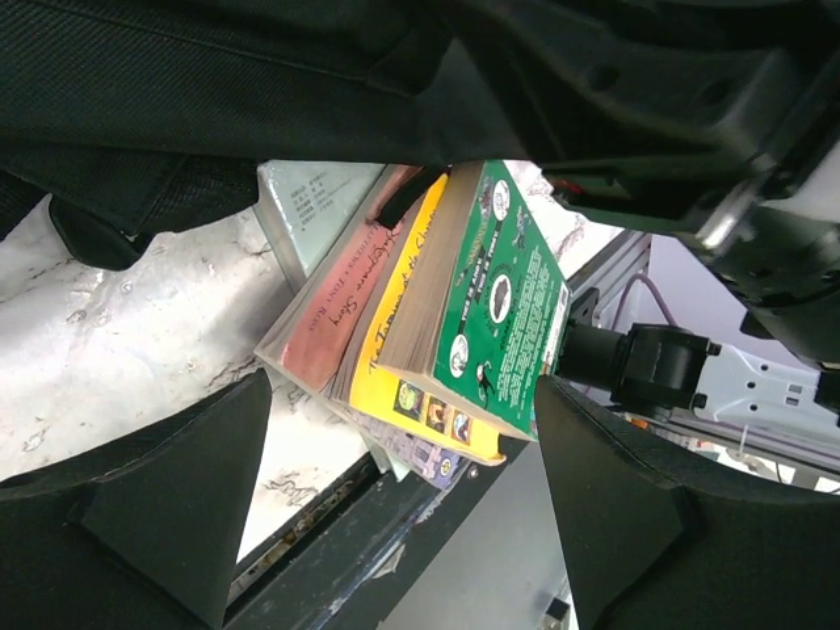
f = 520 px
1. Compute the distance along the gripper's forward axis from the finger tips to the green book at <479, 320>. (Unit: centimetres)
Around 9.9 cm
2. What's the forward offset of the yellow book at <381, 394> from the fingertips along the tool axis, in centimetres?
Around 5.4 cm
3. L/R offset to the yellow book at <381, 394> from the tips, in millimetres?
14 mm left
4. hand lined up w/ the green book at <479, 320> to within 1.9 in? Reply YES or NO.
NO
